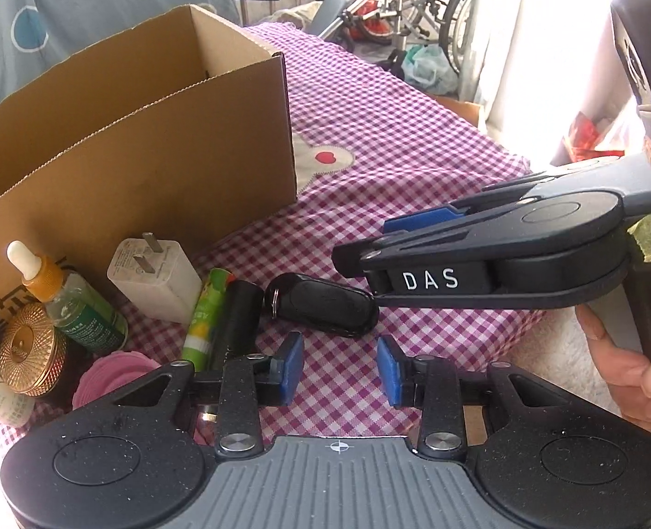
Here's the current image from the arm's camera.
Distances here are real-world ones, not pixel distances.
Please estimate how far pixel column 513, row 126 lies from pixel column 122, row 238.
They're about 114.9 cm apart.

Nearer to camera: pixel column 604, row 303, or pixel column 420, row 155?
The closer one is pixel column 604, row 303.

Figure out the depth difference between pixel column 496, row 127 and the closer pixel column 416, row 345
Something like 82.7 cm.

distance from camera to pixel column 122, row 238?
I'd say 17.1 cm.

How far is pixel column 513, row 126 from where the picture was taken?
Close to 94.9 cm.

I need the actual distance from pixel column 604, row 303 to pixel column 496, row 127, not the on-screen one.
My estimate is 113.1 cm.

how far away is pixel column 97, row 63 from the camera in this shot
I'd say 23.1 cm.

